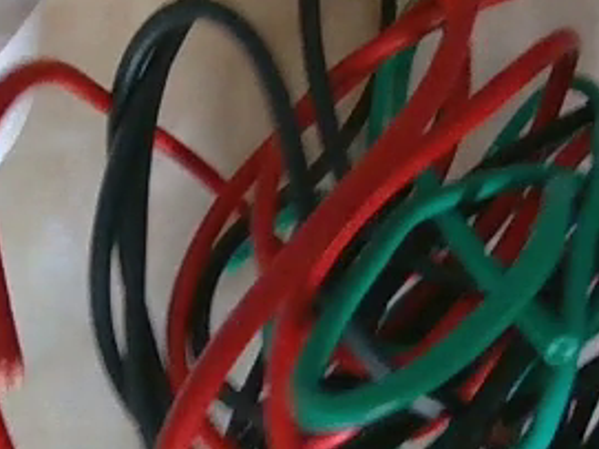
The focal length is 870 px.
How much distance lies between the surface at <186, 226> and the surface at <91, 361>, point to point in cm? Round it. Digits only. 3
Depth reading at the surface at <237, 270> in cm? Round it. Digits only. 15
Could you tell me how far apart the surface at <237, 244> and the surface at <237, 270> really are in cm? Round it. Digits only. 1
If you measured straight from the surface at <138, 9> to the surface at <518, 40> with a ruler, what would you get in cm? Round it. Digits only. 8
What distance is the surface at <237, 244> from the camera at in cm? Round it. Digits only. 14
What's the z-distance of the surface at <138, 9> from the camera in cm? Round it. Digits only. 17
